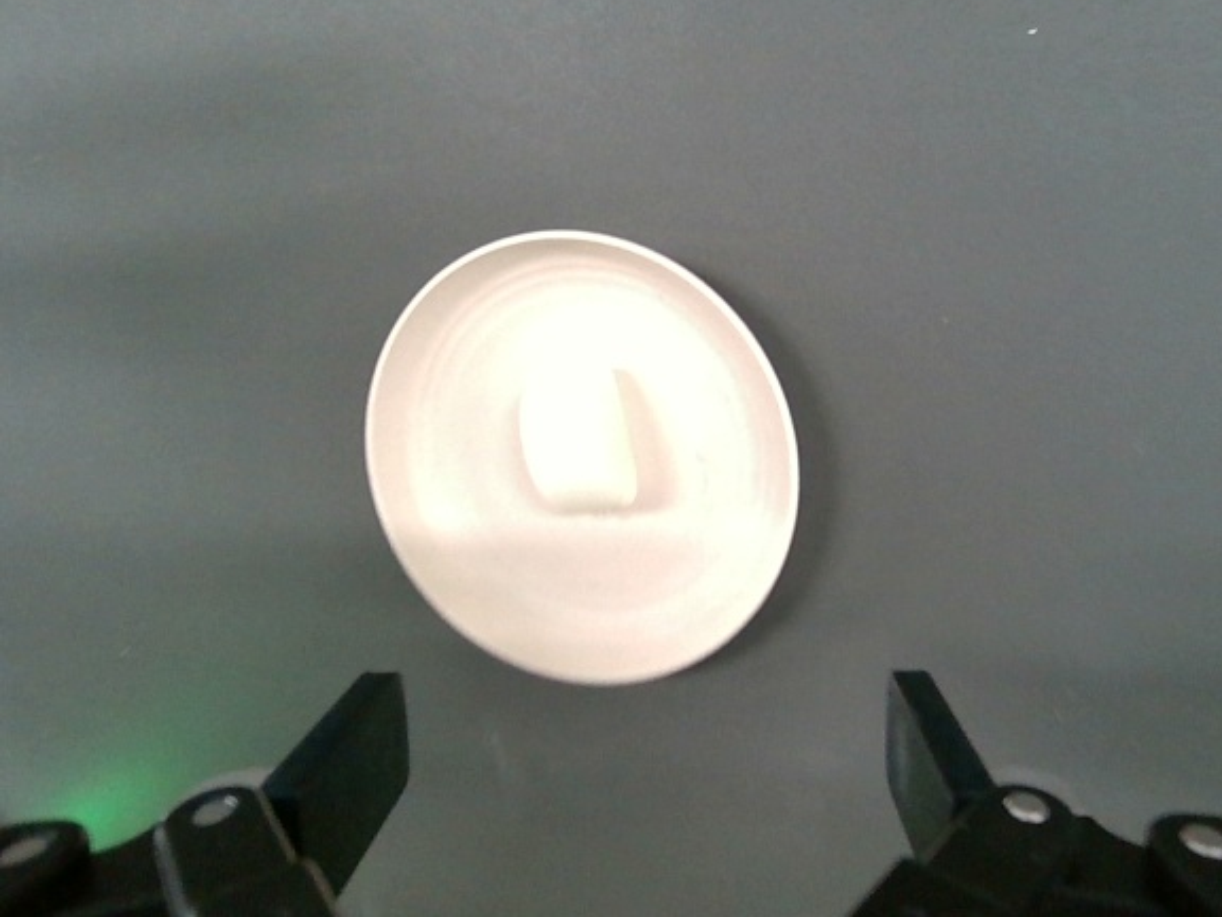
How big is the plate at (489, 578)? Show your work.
Real size ≈ 19.4 cm
Opposite edges: (478, 250), (686, 666)
Size in the image = sqrt((686 - 478)^2 + (666 - 250)^2) = 465 px
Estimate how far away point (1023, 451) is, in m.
0.320
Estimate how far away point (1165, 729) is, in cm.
32.6
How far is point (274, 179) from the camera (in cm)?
38.0
